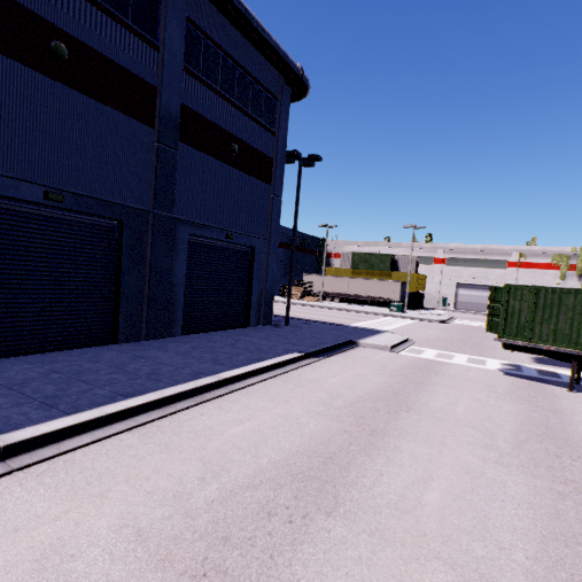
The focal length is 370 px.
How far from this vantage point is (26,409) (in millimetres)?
6899

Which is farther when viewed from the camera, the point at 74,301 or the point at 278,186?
the point at 278,186

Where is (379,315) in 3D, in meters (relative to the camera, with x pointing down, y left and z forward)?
(2.57, -9.29, 38.31)

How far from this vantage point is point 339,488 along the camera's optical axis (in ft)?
18.1

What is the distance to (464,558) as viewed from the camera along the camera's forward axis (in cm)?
424

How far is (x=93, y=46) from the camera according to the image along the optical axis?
11.7 meters

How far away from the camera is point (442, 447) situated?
23.9 ft

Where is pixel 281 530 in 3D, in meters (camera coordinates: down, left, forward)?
(2.99, 0.11, 4.48)

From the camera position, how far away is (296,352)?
1405 centimetres

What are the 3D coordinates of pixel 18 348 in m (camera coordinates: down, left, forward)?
(1.69, 7.95, 10.85)

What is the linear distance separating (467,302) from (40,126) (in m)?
62.1

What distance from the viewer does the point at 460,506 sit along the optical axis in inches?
208

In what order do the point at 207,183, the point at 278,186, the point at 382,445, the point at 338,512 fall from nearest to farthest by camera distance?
1. the point at 338,512
2. the point at 382,445
3. the point at 207,183
4. the point at 278,186

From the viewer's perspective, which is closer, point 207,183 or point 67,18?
point 67,18

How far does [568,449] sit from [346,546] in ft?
20.7

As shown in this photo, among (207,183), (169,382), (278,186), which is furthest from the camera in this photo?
(278,186)

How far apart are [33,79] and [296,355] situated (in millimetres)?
11409

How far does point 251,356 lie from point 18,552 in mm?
9204

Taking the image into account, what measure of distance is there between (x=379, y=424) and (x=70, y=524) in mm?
6077

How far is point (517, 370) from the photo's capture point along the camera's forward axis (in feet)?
51.6

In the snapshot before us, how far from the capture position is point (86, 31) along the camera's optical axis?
452 inches

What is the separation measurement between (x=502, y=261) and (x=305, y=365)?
2206 inches

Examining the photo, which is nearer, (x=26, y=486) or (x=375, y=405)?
(x=26, y=486)
